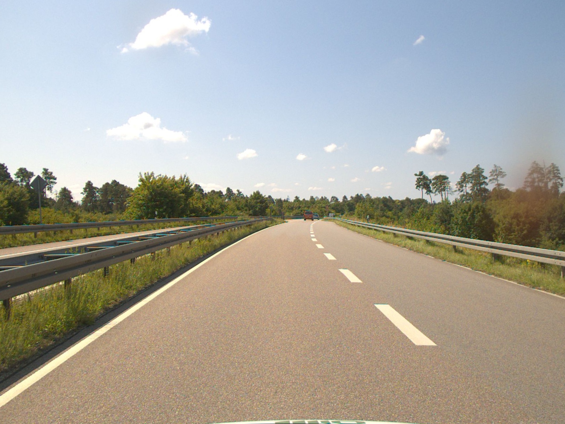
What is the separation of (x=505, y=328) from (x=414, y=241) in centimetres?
1856

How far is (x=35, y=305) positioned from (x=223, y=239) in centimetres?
1923

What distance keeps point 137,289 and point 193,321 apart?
9.81 feet

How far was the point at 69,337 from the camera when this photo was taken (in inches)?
267

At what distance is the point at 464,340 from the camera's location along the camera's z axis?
699 cm

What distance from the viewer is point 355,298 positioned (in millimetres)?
10222

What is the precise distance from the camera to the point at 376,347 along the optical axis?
6556mm

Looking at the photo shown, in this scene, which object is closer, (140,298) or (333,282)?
(140,298)

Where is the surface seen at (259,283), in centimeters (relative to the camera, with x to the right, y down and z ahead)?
(-49, 147, 1229)

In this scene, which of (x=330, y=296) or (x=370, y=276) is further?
(x=370, y=276)

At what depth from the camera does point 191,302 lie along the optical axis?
957cm

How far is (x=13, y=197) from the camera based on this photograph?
75.6m

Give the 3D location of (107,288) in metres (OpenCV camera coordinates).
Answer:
(-2.87, 1.19, 9.41)

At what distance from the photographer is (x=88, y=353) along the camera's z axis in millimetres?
6176

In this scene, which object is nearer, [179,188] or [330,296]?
[330,296]

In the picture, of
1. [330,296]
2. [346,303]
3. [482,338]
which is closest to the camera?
[482,338]

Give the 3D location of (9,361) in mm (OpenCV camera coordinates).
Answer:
(-2636, 1378, 5550)

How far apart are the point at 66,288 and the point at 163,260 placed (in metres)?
6.39

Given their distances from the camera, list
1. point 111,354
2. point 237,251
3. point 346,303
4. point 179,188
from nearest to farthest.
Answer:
point 111,354 < point 346,303 < point 237,251 < point 179,188

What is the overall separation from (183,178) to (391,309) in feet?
204

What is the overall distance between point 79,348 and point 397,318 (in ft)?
14.5

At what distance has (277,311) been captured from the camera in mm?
8826

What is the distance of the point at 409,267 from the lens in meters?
16.6
